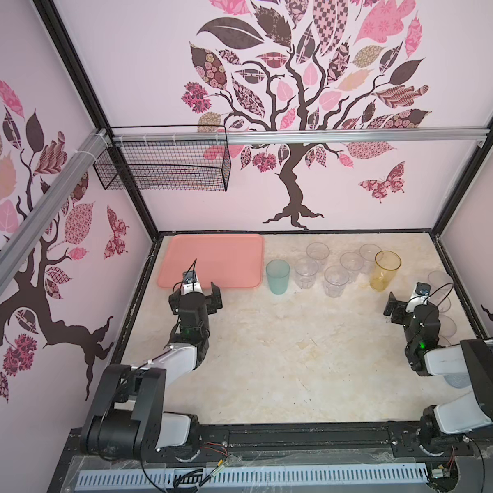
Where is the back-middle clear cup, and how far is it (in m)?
(352, 262), 1.083 m
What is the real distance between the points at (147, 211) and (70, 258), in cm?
41.2
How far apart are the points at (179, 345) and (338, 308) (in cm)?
55.7
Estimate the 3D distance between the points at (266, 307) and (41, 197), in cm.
66.9
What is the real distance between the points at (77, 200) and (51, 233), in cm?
13.2
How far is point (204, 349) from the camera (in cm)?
70.1
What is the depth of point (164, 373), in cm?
47.3
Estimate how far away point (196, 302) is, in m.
0.69
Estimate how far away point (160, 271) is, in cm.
110.1
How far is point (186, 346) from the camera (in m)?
0.64
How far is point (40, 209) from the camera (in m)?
0.67
